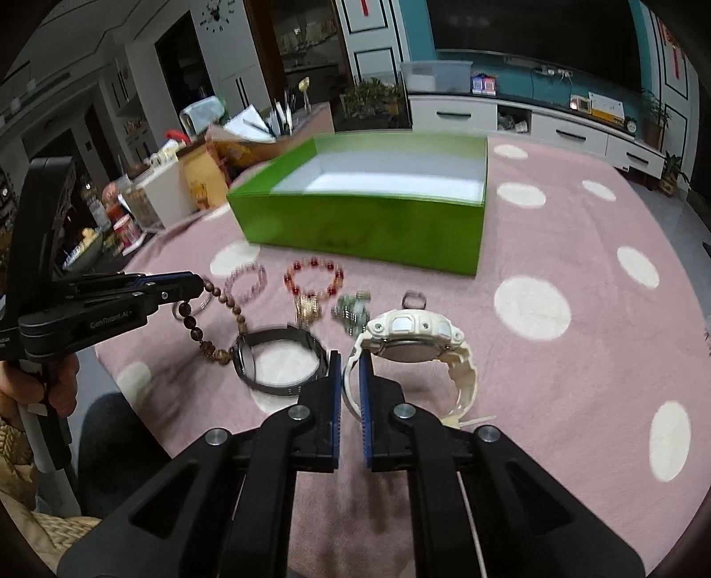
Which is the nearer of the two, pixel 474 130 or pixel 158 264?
pixel 158 264

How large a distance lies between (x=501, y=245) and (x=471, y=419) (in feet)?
0.590

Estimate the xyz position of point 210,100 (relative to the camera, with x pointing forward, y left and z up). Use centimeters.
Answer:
(55.1, 39.1, 52.3)

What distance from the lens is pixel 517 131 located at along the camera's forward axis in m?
1.367

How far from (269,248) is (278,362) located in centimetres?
16.1

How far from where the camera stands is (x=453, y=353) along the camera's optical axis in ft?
0.385

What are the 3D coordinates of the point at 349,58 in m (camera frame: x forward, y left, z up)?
(1.627, 0.018, 1.856)

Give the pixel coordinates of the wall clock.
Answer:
(217, 16)

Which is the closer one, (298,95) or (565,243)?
(565,243)

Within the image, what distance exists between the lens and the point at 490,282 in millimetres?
218

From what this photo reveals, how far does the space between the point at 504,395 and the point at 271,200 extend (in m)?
0.265

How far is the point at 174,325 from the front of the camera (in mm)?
256

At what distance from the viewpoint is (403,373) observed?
0.180m

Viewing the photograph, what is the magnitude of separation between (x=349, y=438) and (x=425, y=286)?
139mm

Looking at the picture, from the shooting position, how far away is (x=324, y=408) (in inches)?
3.10

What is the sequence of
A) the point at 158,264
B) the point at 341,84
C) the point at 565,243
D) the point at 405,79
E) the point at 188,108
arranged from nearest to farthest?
1. the point at 565,243
2. the point at 158,264
3. the point at 188,108
4. the point at 405,79
5. the point at 341,84

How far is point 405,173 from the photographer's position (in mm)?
385

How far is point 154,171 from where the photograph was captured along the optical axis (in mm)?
420
